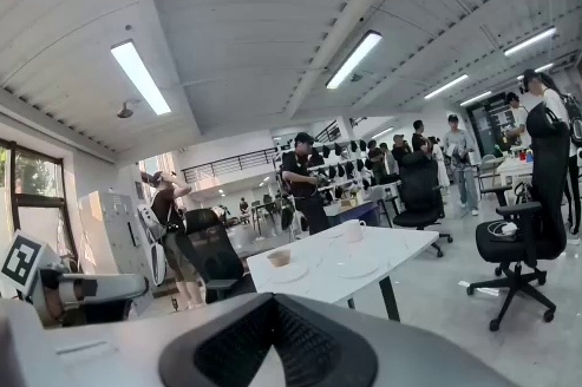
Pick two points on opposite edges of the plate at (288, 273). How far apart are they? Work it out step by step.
True size ≈ 15.2 cm
Edge pixels: (270, 278), (306, 268)
Size in pixels = √((306 - 270)² + (278 - 268)²) = 37 px
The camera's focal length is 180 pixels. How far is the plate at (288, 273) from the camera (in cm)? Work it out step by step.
Distance from the camera = focal length × true size / size in pixels = 180 × 15.2 / 37 = 73.9 cm
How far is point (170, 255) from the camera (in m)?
1.840
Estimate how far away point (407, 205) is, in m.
2.013
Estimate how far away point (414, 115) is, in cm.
416.7
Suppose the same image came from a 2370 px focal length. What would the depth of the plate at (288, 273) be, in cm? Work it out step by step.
Distance from the camera = focal length × true size / size in pixels = 2370 × 15.2 / 37 = 973.6 cm
